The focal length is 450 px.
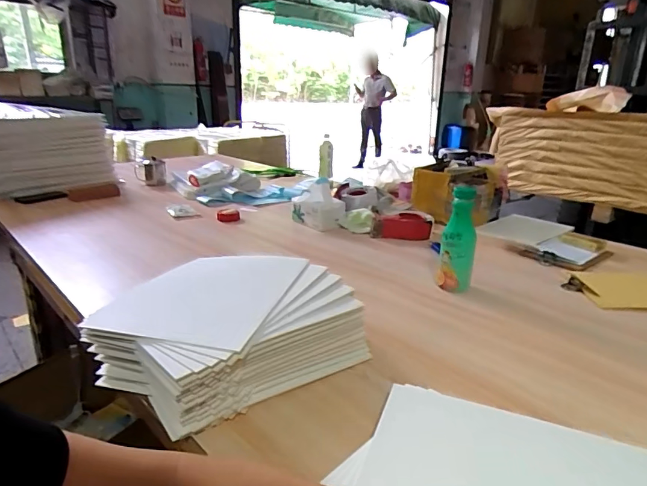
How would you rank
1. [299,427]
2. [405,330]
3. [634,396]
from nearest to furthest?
[299,427] → [634,396] → [405,330]

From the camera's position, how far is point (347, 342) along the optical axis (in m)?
0.638

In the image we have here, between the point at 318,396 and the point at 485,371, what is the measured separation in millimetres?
247

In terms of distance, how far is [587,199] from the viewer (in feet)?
7.150

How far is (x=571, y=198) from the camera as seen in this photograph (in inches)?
88.88

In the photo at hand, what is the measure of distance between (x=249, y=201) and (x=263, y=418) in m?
1.080

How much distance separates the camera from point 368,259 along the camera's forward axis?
1071 millimetres

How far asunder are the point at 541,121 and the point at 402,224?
145.2 centimetres

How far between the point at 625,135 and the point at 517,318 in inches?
66.62

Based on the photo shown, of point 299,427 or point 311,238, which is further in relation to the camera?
point 311,238

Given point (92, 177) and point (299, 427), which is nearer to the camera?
point (299, 427)

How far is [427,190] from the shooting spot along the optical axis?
1.342 metres

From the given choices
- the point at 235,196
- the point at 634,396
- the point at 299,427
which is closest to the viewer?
the point at 299,427

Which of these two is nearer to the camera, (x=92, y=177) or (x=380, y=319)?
(x=380, y=319)

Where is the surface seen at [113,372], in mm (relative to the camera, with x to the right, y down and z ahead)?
(-274, 169, 582)

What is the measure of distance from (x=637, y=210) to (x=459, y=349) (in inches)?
73.44

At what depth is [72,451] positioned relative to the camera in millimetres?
303

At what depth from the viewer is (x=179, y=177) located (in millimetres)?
1728

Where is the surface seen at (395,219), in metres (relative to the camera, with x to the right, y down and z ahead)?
(0.194, -0.064, 1.202)

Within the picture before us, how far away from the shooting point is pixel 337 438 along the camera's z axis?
502 mm

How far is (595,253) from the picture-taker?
108.4cm

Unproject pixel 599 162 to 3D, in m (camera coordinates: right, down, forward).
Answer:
(1.295, -0.378, 2.097)

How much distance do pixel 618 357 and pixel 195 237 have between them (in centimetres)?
95.6
